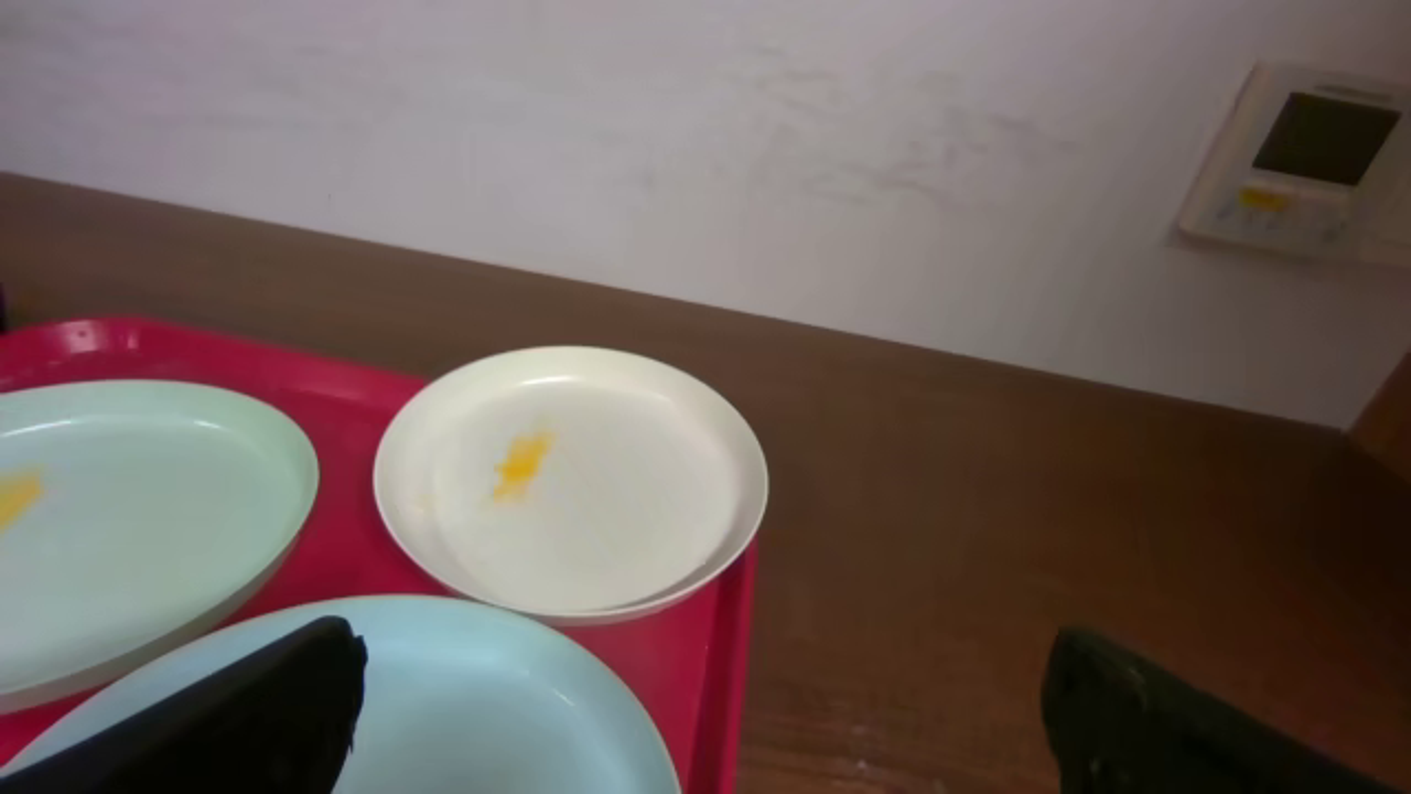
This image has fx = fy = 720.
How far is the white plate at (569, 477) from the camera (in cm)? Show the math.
Real span ≈ 18.4 cm
Edges: (390, 428), (753, 535)
Span in pixels = √((753 − 390)² + (535 − 428)²) = 378 px
Distance = focal length × real span ÷ span in pixels = 720 × 18.4 ÷ 378 = 35.0 cm
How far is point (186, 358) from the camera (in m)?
0.410
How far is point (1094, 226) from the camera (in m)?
0.563
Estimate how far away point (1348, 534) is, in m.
0.475
